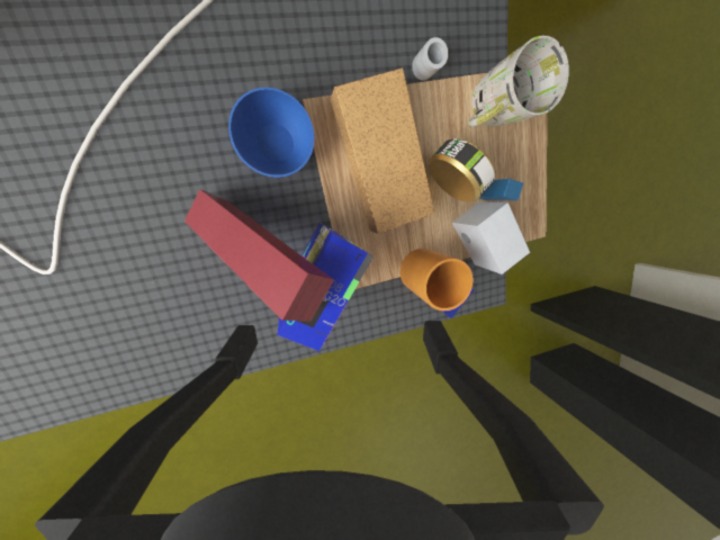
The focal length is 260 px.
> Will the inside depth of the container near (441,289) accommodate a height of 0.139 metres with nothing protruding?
nope
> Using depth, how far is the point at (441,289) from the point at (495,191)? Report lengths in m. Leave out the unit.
0.158
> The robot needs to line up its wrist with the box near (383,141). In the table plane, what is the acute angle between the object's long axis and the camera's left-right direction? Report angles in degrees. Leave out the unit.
72
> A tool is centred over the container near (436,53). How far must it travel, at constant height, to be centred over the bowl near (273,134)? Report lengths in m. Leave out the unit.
0.222
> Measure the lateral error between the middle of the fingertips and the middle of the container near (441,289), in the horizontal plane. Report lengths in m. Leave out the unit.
0.174
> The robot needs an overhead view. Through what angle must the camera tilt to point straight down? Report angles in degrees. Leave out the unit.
20
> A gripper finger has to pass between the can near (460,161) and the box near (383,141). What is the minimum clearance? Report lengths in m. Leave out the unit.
0.014
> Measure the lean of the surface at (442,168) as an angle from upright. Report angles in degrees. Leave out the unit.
0
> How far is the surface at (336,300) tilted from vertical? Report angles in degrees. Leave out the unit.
90
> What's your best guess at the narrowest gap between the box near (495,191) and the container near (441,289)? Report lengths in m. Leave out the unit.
0.103
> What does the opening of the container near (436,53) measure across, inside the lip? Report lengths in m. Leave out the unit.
0.023
